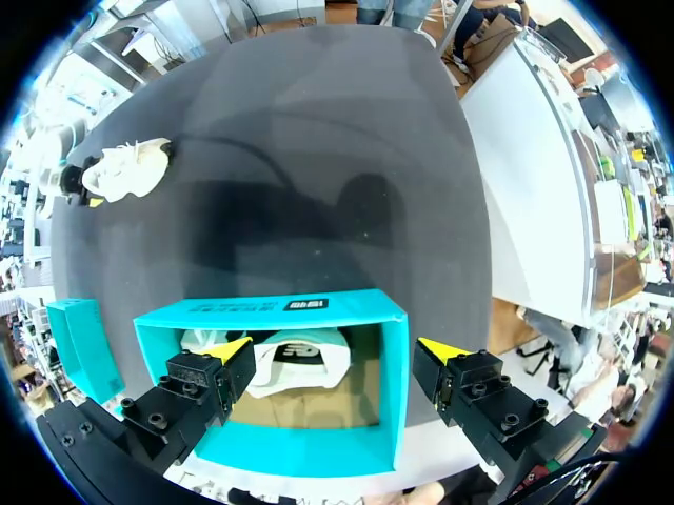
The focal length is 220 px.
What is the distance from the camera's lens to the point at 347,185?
1.143 feet

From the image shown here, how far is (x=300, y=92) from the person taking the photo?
0.339 m

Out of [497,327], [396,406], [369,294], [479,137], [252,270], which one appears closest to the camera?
[396,406]

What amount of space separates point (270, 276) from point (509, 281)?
3.460ft

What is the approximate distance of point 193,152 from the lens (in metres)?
0.343

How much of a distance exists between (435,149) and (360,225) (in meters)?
0.206

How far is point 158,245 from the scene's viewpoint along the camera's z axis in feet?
1.148

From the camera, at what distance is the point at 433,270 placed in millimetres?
355

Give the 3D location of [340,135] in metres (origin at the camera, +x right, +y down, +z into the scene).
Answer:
(0.009, -0.211, 0.344)

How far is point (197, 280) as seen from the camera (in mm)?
353

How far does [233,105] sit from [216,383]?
47.7 cm

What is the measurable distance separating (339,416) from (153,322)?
370mm

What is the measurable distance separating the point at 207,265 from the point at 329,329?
9.49 inches

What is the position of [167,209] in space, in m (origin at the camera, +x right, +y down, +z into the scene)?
(-0.336, -0.096, 0.347)

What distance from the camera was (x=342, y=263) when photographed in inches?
13.91

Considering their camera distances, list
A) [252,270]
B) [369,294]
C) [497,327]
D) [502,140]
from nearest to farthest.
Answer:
1. [369,294]
2. [252,270]
3. [502,140]
4. [497,327]

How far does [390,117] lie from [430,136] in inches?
3.25

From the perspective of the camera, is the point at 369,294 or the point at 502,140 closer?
the point at 369,294

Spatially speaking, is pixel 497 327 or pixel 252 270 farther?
pixel 497 327

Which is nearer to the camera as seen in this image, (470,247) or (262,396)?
(262,396)

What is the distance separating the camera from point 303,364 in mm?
306

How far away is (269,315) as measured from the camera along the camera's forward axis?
248 millimetres

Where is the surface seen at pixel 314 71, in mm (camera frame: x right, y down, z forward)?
(-43, -383, 337)
